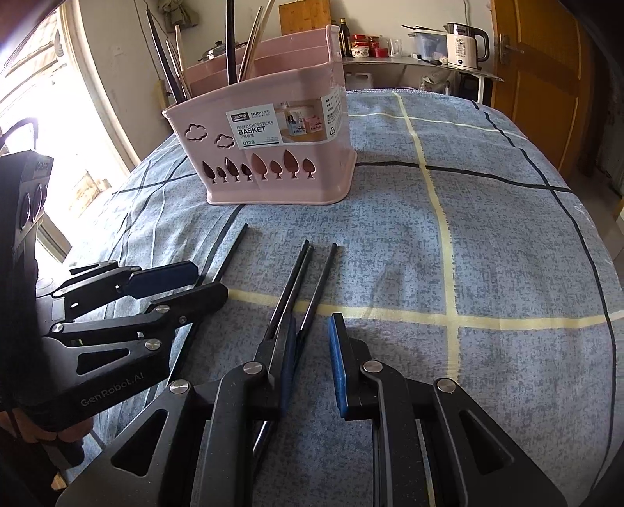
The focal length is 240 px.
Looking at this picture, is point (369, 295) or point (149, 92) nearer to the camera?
point (369, 295)

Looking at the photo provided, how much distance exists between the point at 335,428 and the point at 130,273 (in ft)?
0.515

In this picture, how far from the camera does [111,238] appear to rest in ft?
0.776

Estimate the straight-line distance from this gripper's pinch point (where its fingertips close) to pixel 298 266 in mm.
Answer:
43

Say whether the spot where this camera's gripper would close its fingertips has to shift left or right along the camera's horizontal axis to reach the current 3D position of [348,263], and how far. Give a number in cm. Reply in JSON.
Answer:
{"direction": "right", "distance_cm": 2.3}

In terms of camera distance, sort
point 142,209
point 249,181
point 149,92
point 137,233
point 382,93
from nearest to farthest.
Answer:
point 249,181 → point 137,233 → point 142,209 → point 382,93 → point 149,92

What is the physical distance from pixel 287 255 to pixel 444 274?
10.3cm

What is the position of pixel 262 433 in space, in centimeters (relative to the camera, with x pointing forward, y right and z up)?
(9.5, -2.4, -8.5)

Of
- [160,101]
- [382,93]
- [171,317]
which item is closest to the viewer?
[171,317]

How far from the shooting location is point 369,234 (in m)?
0.160

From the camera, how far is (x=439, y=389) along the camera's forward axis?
6.3cm

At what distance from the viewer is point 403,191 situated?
7.16 inches

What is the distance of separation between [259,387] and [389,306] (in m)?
0.083

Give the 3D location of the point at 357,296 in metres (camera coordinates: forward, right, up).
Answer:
(0.134, 0.027, -0.020)

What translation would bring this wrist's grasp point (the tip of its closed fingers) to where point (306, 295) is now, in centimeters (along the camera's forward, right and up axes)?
(1.2, -0.3, 1.7)

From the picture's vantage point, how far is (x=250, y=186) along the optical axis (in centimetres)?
20.2

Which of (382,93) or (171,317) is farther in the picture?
(382,93)

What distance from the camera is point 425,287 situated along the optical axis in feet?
0.419

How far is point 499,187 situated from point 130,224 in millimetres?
419

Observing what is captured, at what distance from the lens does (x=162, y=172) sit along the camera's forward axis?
0.316m

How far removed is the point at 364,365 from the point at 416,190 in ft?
0.511

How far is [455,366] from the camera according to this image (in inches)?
3.81

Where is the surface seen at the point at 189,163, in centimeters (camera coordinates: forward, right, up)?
(30.1, -17.9, 14.5)

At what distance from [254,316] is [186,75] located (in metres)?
0.228

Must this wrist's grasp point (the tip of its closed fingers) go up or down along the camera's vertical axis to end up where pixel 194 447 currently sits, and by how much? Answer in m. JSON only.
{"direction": "down", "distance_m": 0.022}

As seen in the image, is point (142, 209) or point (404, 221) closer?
point (404, 221)

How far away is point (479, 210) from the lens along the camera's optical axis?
6.04 inches
